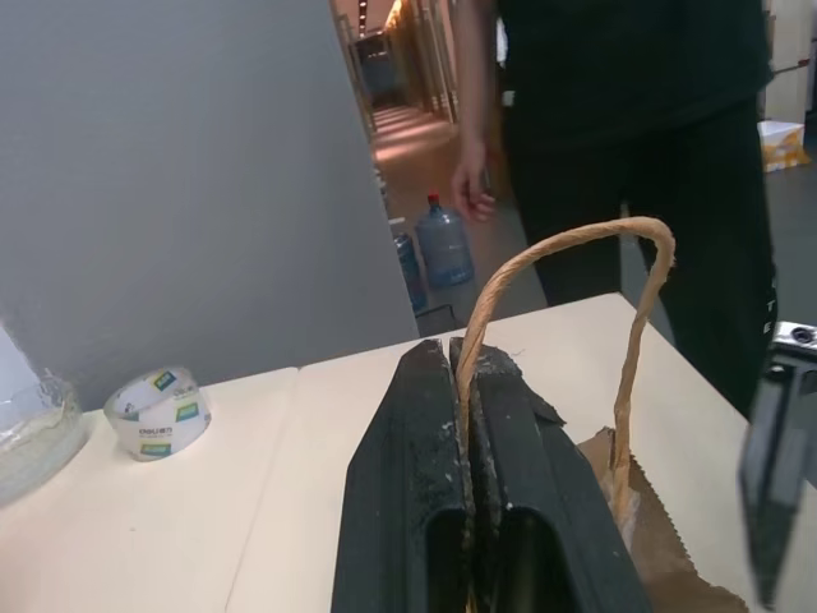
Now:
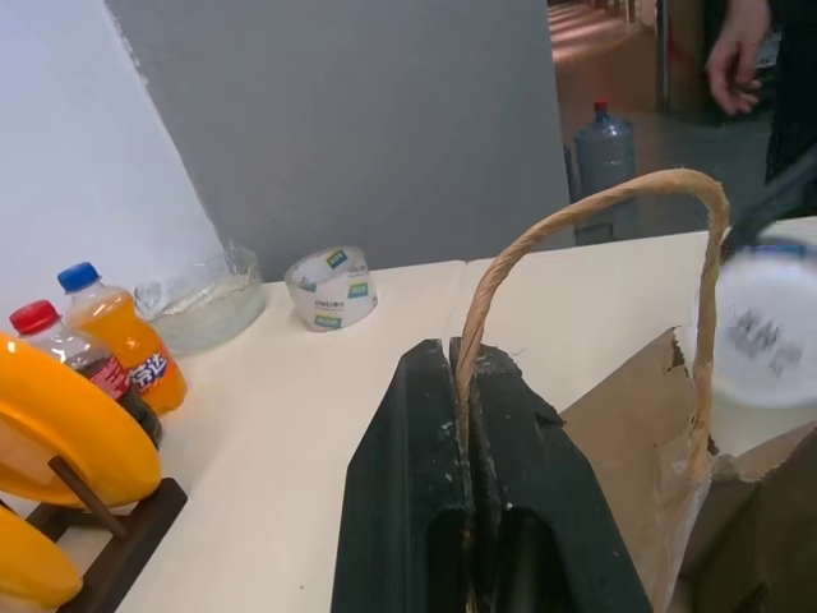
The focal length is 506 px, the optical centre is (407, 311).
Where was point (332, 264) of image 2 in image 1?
[160, 387]
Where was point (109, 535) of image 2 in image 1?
out of view
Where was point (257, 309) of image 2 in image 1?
[76, 445]
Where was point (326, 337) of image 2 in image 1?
[155, 466]
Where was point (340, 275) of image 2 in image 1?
[165, 399]
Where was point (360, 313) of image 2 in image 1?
[191, 435]
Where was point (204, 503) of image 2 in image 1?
out of view
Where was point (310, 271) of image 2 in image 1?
[135, 396]
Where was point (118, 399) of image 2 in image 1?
out of view
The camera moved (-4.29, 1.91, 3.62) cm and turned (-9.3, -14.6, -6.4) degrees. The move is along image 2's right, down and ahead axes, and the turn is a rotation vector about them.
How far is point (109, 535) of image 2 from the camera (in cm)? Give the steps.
In image 1: out of view, so can't triangulate
Estimated depth ≈ 36.5 cm
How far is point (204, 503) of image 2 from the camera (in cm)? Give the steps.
In image 1: out of view, so can't triangulate
Estimated depth ≈ 37.8 cm
